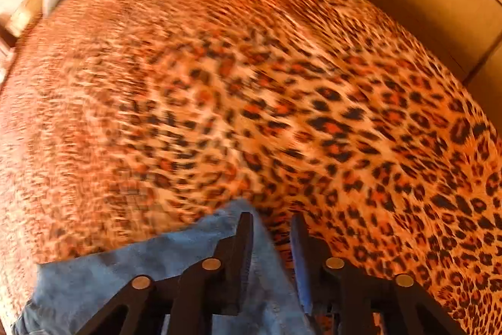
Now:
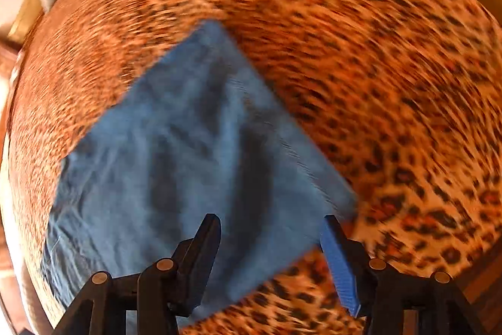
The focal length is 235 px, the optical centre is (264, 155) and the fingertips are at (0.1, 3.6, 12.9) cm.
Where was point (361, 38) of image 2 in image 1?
[416, 263]
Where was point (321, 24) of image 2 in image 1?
[382, 241]
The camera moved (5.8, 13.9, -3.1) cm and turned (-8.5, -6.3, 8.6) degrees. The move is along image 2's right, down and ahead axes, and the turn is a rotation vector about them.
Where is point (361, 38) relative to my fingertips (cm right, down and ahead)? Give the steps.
In image 1: (416, 263)
Lens distortion: too large to triangulate
Estimated depth ≈ 17.3 cm
Right of the camera ≈ 8.5 cm
Down from the camera ≈ -10.2 cm
Offset = (right, down, depth) − fingertips = (8.5, -10.2, 17.3) − (0.1, 3.6, 12.9) = (8.4, -13.8, 4.4) cm
Between the fingers? no
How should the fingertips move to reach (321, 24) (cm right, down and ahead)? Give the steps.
In image 1: (382, 241)
Lens distortion: too large to triangulate
Estimated depth ≈ 18.3 cm
Right of the camera ≈ 5.1 cm
Down from the camera ≈ -11.7 cm
Offset = (right, down, depth) − fingertips = (5.1, -11.7, 18.3) − (0.1, 3.6, 12.9) = (5.0, -15.3, 5.4) cm
Between the fingers? no
